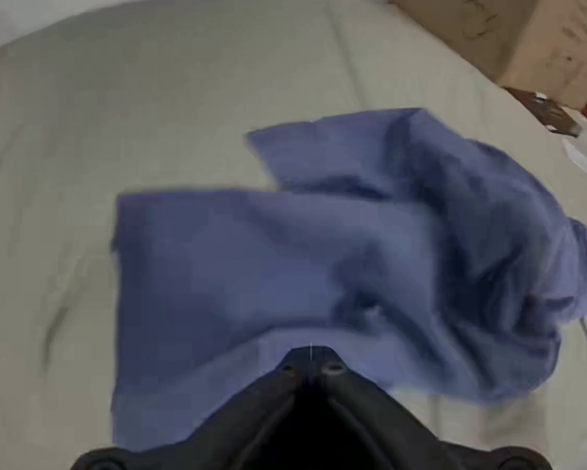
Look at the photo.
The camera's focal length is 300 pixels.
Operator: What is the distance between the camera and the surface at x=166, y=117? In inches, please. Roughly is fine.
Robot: About 12 inches.
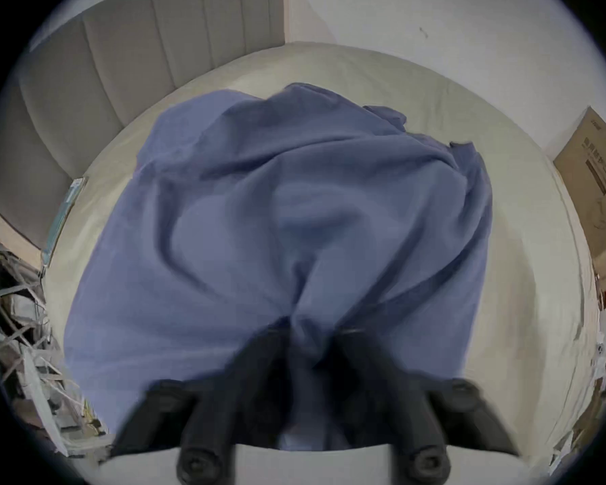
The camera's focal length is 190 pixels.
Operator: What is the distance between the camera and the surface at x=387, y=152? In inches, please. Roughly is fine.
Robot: About 5 inches.
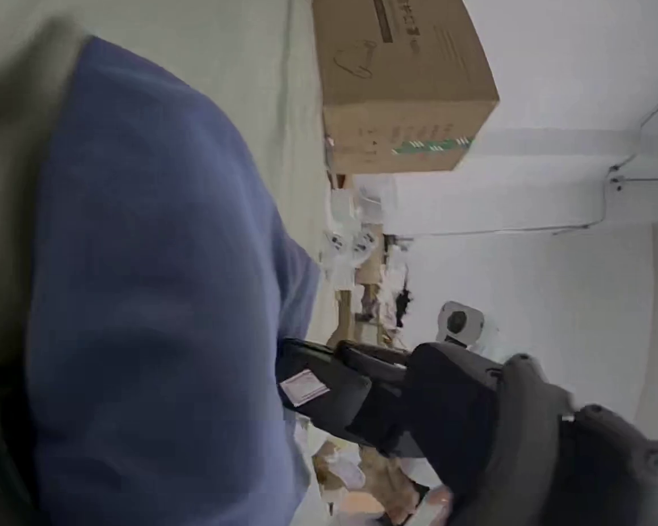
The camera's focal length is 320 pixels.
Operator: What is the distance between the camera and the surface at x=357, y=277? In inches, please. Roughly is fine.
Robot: About 74 inches.
